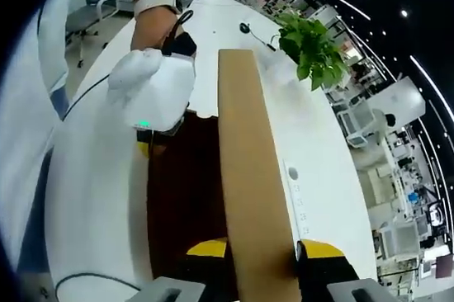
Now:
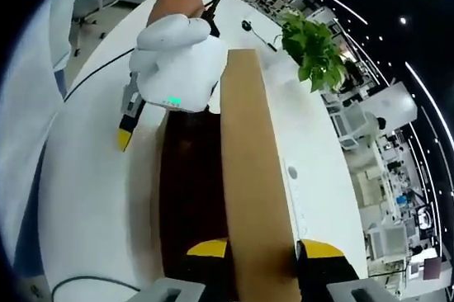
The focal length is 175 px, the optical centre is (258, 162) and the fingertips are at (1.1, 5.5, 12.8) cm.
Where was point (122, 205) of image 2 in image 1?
[125, 208]
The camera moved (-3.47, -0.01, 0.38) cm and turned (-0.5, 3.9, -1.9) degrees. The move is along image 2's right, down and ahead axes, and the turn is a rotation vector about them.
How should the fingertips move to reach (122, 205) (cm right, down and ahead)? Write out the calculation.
In image 1: (125, 208)
Lens distortion: too large to triangulate
Depth ≈ 19.3 cm
Right of the camera ≈ -20.0 cm
Down from the camera ≈ 6.3 cm
From the fingertips = (right, down, depth) - fingertips = (-20.0, 6.3, 19.3) - (1.1, 5.5, 12.8) = (-21.1, 0.8, 6.5) cm
Is that point where the fingertips would close? no
